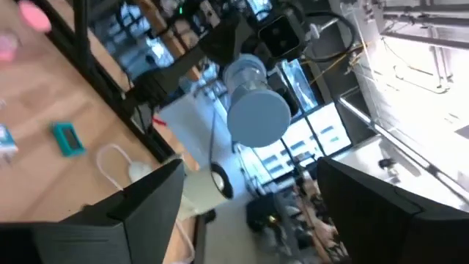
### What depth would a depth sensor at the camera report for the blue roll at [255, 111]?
159 mm

